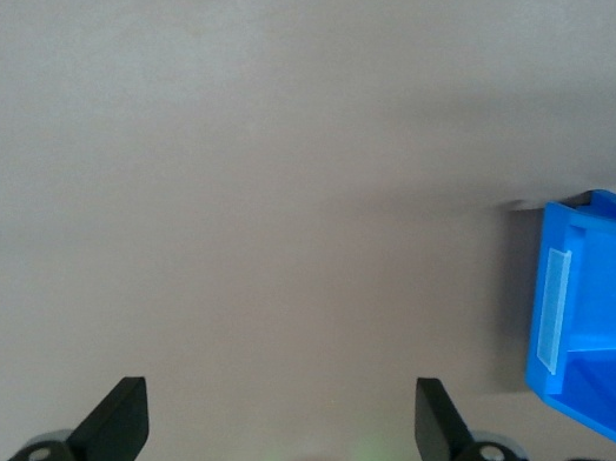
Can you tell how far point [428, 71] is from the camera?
499 millimeters.
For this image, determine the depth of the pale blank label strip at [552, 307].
516 millimeters.
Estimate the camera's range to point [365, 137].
524 millimeters.
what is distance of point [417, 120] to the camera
516 millimeters.
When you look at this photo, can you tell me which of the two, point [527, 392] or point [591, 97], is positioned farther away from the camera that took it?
Point [527, 392].
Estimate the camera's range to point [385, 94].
509 millimeters.
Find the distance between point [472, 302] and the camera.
584 millimeters.
